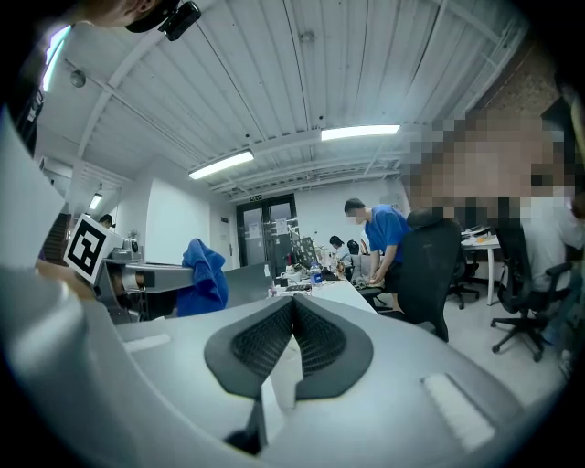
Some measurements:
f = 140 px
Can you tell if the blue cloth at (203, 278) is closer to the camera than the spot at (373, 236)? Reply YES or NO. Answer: YES.
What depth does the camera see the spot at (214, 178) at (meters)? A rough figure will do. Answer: Approx. 2.84 m.
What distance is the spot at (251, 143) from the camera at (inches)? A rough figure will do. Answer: Approx. 83 in.
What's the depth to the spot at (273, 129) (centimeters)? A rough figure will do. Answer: Approx. 187 cm.
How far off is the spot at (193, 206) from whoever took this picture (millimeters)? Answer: Approx. 2493 mm.
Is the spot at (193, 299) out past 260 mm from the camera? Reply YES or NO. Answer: NO.
